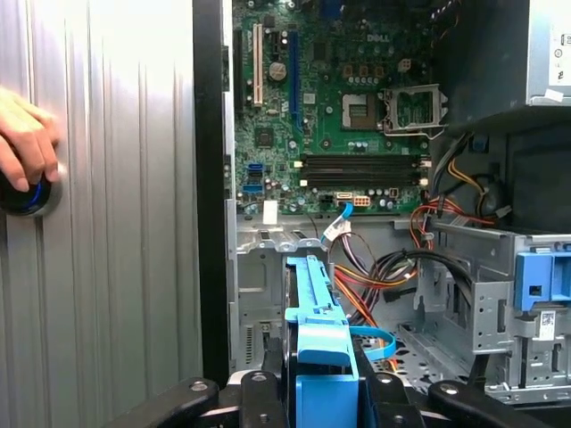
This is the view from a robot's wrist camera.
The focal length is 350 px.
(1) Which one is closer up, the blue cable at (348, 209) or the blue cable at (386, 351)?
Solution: The blue cable at (386, 351)
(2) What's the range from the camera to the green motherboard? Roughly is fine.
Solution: 410 millimetres
